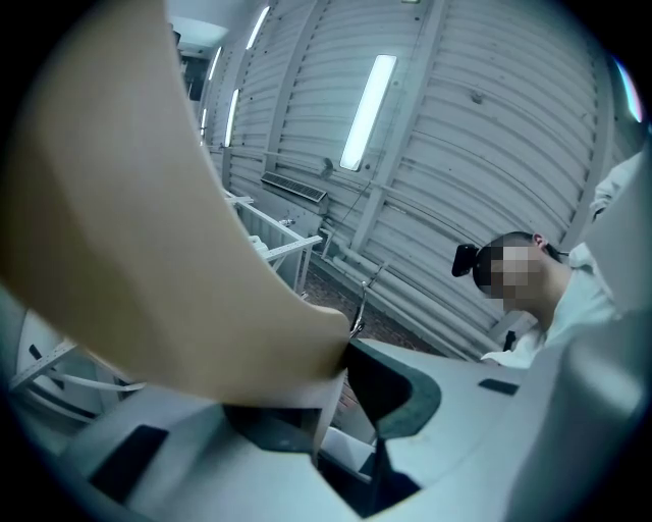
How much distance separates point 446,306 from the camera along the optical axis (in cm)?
148.2

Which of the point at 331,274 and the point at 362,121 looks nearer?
the point at 362,121

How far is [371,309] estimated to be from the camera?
1624 mm

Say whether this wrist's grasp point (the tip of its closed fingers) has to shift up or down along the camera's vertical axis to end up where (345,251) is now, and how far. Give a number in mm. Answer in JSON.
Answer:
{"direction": "up", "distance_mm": 176}

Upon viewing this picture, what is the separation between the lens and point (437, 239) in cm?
139.2

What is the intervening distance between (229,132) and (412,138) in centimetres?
346.4

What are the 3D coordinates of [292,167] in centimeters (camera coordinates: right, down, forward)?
(-57.2, -153.4, 221.5)

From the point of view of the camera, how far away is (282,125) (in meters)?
2.004

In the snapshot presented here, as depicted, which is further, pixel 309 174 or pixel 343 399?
pixel 309 174

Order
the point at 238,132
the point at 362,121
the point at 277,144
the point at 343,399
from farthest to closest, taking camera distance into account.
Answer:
the point at 238,132
the point at 277,144
the point at 362,121
the point at 343,399

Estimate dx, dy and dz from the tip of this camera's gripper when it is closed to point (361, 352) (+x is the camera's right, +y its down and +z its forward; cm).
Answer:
(1.2, 0.1, -2.6)

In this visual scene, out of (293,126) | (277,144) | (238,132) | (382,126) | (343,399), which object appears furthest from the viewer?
(238,132)

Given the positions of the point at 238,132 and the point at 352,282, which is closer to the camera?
the point at 352,282

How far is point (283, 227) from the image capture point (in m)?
1.101

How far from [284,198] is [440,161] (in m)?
1.992

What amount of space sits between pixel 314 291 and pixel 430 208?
4.584ft

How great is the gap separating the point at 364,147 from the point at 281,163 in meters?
1.752

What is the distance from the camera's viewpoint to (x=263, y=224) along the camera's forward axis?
1255 mm

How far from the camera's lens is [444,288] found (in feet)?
4.804

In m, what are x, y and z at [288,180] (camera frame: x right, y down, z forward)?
(-0.571, -1.182, 2.029)

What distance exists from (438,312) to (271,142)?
10.729ft

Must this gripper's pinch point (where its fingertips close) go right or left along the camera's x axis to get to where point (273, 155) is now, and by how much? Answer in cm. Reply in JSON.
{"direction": "left", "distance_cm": 95.5}

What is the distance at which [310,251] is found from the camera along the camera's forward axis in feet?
3.631

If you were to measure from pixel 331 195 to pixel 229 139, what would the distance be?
109.80 inches

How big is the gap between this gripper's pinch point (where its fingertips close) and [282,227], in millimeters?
1093

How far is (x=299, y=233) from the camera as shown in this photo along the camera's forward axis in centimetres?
204.3

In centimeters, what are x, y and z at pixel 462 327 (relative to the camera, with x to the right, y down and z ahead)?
(124.1, 60.5, 110.2)
